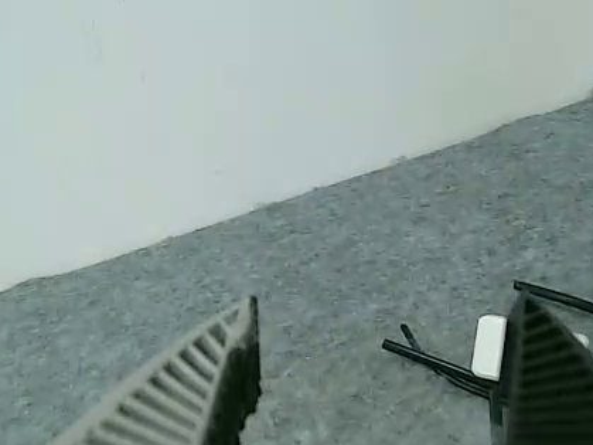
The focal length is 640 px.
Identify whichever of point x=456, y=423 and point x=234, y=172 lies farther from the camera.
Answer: Point x=234, y=172.
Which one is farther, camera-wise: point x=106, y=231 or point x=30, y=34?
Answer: Point x=106, y=231.
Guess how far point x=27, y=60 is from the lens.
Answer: 41.9 centimetres.
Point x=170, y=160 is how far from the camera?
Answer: 47.8 centimetres.
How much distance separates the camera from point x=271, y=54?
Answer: 46.0 centimetres.
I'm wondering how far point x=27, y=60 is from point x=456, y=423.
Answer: 33.9 centimetres.
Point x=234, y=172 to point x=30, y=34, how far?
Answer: 16.8 centimetres.
